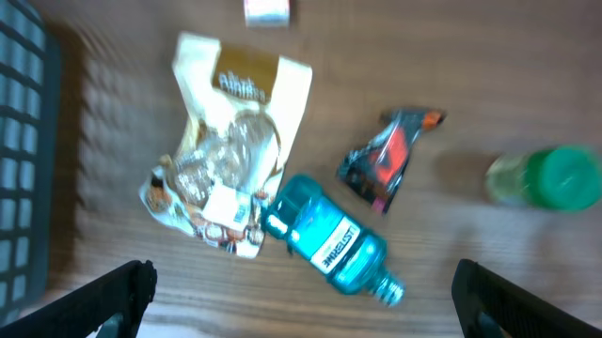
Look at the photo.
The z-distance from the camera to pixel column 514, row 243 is 0.373 m.
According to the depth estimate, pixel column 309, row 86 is 0.375 m from the camera.
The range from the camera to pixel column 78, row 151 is 0.350 m.
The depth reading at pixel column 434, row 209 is 0.371 m.
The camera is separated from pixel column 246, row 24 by 0.379 m.
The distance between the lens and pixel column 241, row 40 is 0.376 m.
